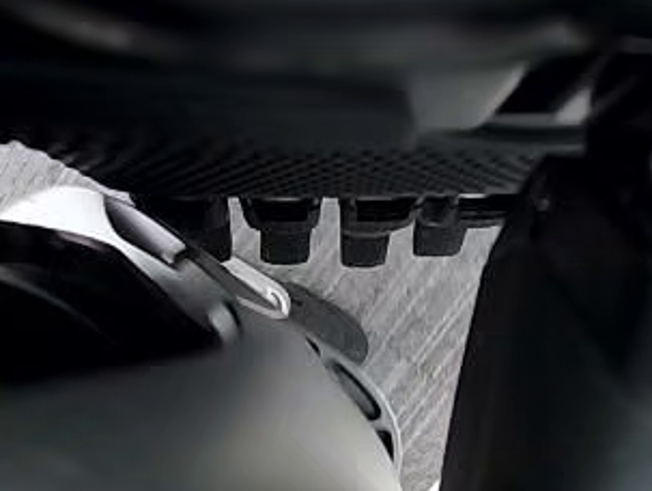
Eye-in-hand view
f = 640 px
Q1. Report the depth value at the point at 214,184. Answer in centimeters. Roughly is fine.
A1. About 9 centimeters

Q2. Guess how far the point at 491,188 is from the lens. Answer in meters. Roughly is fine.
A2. About 0.08 meters

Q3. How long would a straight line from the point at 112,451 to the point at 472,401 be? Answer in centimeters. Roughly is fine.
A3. About 4 centimeters

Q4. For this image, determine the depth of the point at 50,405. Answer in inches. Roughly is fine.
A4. About 3 inches

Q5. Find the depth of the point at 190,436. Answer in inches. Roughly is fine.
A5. About 3 inches

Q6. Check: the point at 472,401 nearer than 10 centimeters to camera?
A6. Yes

